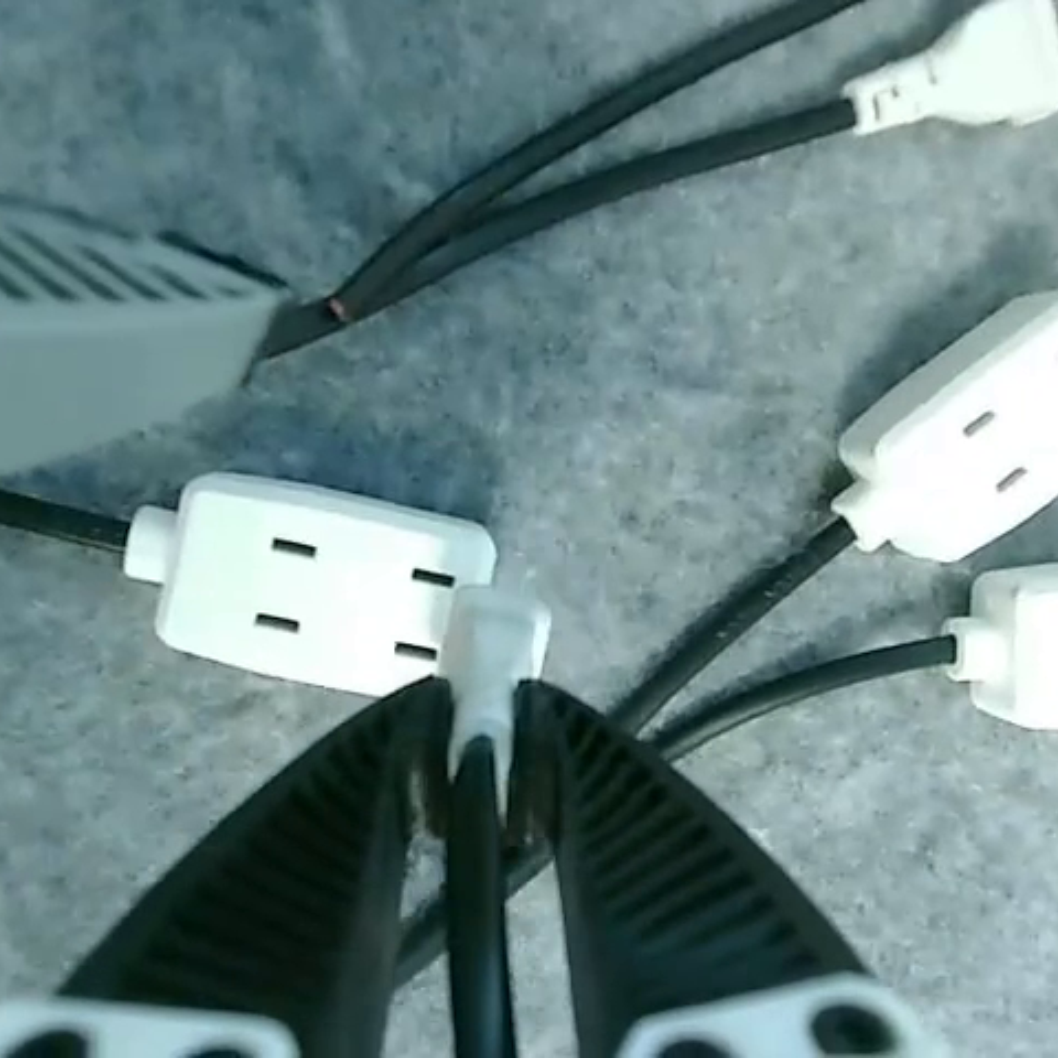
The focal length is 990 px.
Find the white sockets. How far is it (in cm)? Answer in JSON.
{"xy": [997, 422], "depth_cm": 17.9}
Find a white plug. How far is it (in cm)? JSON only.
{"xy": [494, 644], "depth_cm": 14.0}
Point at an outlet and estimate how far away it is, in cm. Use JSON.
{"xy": [305, 578], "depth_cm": 16.1}
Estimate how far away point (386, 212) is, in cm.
17.5
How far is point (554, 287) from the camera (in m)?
0.181
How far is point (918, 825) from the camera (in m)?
0.203
